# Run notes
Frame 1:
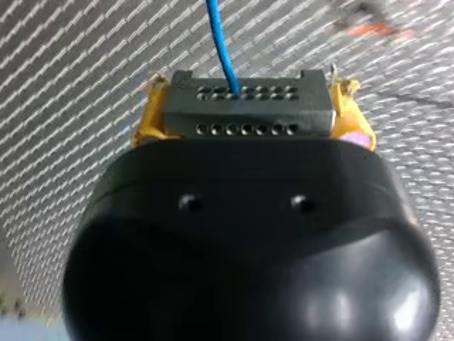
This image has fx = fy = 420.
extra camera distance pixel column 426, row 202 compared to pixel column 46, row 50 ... 0.07 m
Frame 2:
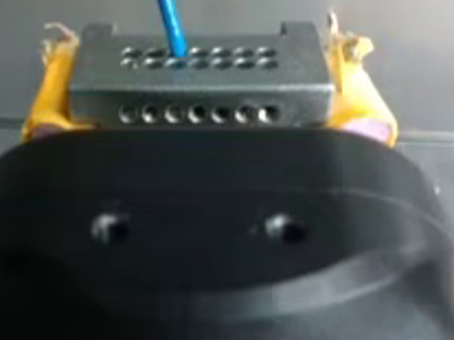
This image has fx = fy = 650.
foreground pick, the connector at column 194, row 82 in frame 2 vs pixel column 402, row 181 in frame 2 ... pixel column 402, row 181 in frame 2
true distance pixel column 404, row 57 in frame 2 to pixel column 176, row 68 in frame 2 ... 0.13 m
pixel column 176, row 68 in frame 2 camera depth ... 0.12 m
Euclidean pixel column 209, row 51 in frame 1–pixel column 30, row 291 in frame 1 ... 0.52 m
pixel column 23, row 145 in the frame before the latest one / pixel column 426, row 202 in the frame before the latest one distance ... 0.48 m
